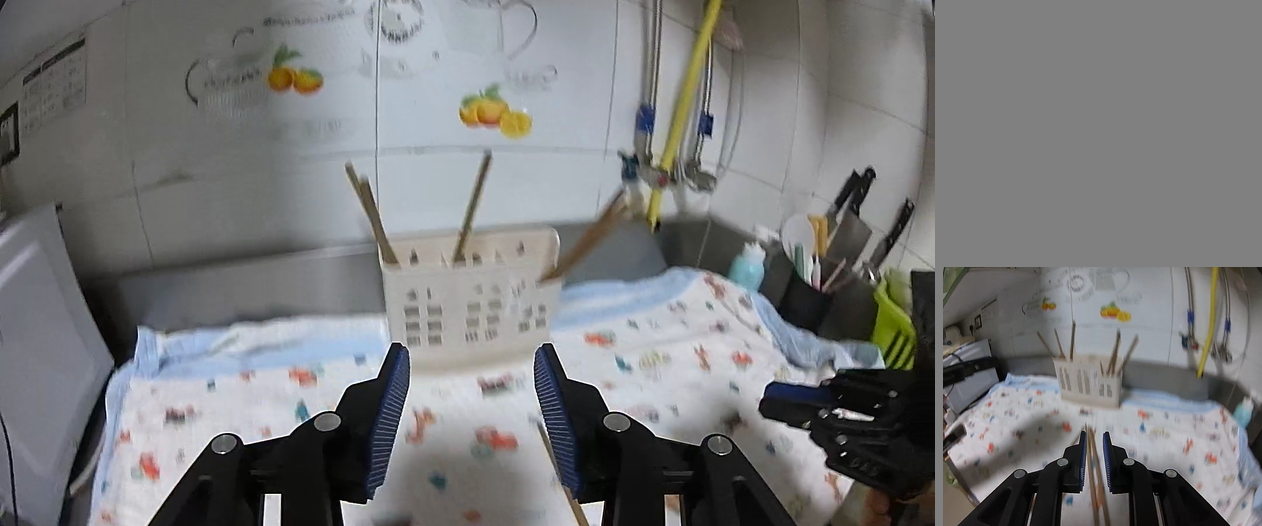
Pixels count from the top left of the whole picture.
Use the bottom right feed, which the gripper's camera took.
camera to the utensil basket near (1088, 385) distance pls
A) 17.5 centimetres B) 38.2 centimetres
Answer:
B)
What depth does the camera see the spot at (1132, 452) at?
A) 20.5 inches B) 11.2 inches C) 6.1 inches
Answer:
B)
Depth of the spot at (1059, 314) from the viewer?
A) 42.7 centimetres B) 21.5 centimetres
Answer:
A)
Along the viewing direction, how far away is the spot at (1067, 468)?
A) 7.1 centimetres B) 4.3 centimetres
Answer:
A)
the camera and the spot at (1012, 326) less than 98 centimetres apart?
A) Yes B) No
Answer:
A)
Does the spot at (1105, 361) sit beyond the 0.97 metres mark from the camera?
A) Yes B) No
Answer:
B)
